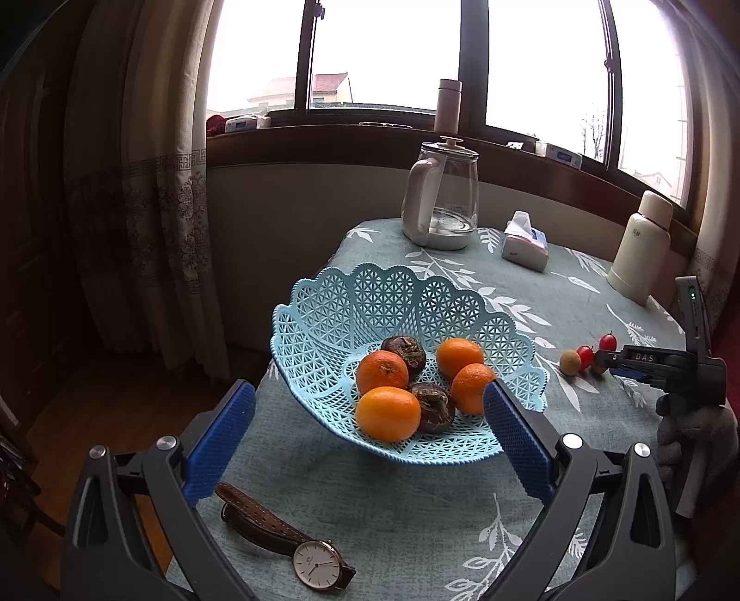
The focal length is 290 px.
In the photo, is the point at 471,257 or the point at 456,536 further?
the point at 471,257

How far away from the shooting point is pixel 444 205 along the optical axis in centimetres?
48.3

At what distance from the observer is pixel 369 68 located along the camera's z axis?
678mm

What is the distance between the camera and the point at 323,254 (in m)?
0.86

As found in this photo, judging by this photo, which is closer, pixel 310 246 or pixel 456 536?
pixel 456 536

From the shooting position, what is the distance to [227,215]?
2.767 ft

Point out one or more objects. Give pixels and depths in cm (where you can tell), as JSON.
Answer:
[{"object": "glass kettle", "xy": [441, 193]}, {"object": "light blue lattice plastic basket", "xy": [350, 305], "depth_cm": 27.7}]

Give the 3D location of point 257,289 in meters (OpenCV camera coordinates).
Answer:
(-0.393, -0.050, 0.971)

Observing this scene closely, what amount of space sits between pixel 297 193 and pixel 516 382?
0.76m

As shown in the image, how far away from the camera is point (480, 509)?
14.3 centimetres

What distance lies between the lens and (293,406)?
0.20 meters

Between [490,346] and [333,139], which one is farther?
[333,139]

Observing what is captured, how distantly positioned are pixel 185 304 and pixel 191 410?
0.42m

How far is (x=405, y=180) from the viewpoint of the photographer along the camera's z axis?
2.325 ft

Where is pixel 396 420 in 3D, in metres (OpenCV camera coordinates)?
(0.017, 0.071, 0.161)

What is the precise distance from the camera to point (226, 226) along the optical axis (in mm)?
865

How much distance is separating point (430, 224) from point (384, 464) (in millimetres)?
438

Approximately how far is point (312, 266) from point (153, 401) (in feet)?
2.94
